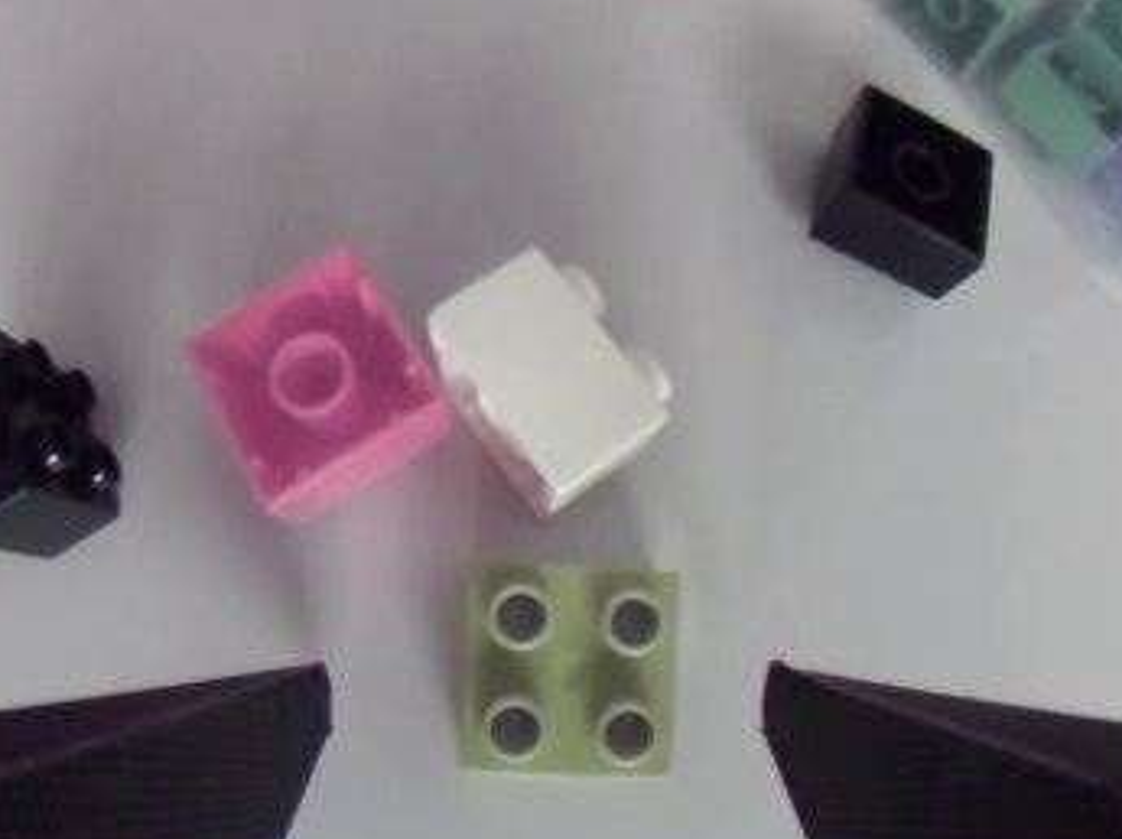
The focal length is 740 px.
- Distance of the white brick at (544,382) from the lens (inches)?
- Approximately 3.9 in.
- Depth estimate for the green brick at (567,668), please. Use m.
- Looks like 0.103 m.
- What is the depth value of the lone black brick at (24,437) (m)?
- About 0.093 m from the camera.
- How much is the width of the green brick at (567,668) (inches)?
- Approximately 1.2 in.
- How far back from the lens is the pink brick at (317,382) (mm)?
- Looks like 110 mm.
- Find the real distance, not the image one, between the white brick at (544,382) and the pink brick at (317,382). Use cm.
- About 3.7 cm.
